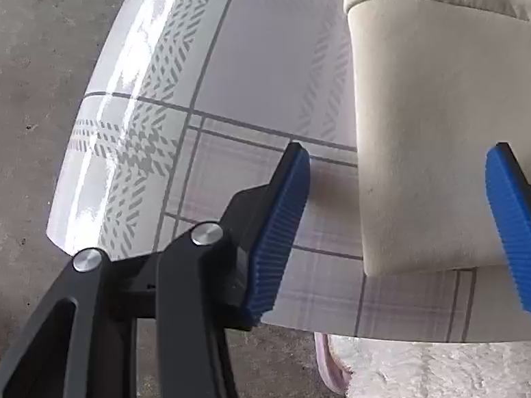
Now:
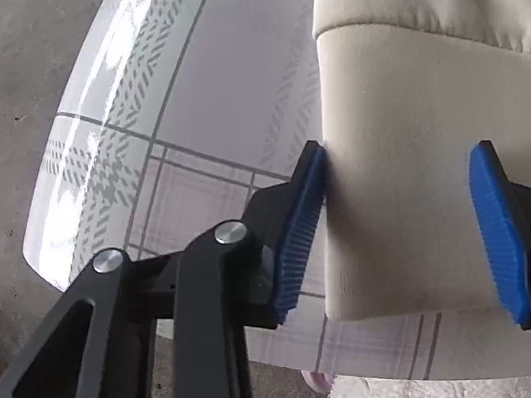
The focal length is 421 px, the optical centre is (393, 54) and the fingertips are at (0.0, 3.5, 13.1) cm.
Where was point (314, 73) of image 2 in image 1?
[346, 45]
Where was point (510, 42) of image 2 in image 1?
[527, 14]
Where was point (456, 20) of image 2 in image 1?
out of view
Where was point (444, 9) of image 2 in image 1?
out of view
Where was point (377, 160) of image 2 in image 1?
[407, 125]
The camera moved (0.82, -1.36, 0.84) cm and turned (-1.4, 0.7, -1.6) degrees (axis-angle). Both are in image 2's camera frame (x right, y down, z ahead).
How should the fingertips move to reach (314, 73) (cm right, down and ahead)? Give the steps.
In image 1: (346, 45)
Lens distortion: small
With the camera's turn undone = (346, 45) rotated by (1.4, -0.7, 1.6) degrees = (341, 33)
Disparity in y = 33 − 73 = -40 px
Pixels from centre = 33 − 54 = -21 px
Depth = (focal length × move down − pixels from centre × move ahead) ÷ disparity = (421 × (-1.36) − (-21) × 0.84) ÷ (-40) = (-572.56 − (-17.64)) ÷ (-40) = -554.92 ÷ (-40) = 13.9 cm
Right of the camera = (x − centre x) × depth ÷ focal length = (314 − 393) × 13.9 ÷ 421 = -2.6 cm
Down from the camera = (y − centre y) × depth ÷ focal length = (73 − 54) × 13.9 ÷ 421 = 0.6 cm
Offset = (right, down, depth) − fingertips = (-2.6, 0.6, 13.9) − (0.0, 3.5, 13.1) = (-2.6, -2.9, 0.8) cm
Would closing now pinch that exact spot? no
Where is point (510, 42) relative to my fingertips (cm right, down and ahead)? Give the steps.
In image 1: (527, 14)
Lens distortion: small
With the camera's turn undone = (527, 14) rotated by (1.4, -0.7, 1.6) degrees = (523, 7)
Disparity in y = 7 − 42 = -35 px
Pixels from centre = 7 − 54 = -47 px
Depth = (focal length × move down − pixels from centre × move ahead) ÷ disparity = (421 × (-1.36) − (-47) × 0.84) ÷ (-35) = (-572.56 − (-39.48)) ÷ (-35) = -533.08 ÷ (-35) = 15.2 cm
Right of the camera ≈ 4.4 cm
Down from the camera ≈ -0.5 cm
Offset = (right, down, depth) − fingertips = (4.4, -0.5, 15.2) − (0.0, 3.5, 13.1) = (4.4, -4.0, 2.1) cm
Would closing now pinch that exact spot? no
